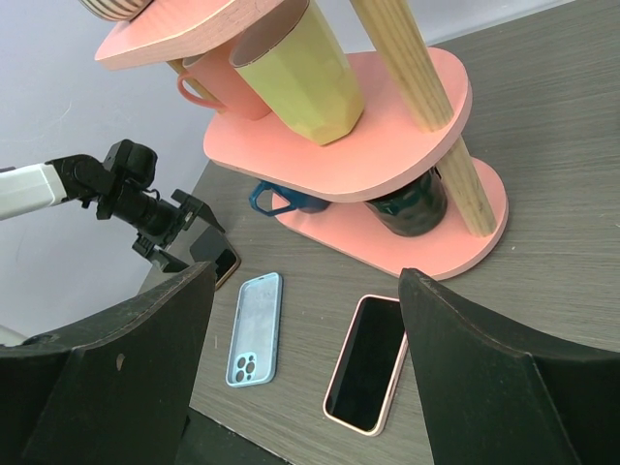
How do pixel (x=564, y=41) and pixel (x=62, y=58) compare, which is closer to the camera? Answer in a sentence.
Comparing pixel (x=564, y=41) with pixel (x=62, y=58), the nearer to the camera is pixel (x=564, y=41).
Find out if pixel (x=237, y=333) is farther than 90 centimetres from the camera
No
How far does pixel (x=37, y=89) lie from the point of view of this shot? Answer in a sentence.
Looking through the camera, pixel (x=37, y=89) is about 72.3 centimetres away.
